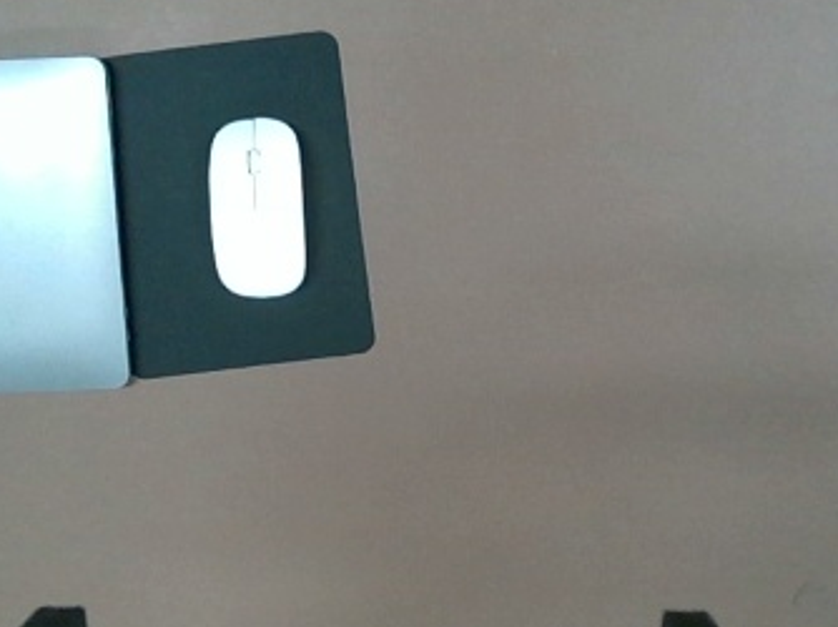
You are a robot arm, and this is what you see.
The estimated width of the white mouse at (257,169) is 2.3 inches.
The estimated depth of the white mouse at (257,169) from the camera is 24.2 inches.
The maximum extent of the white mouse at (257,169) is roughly 4.5 inches.
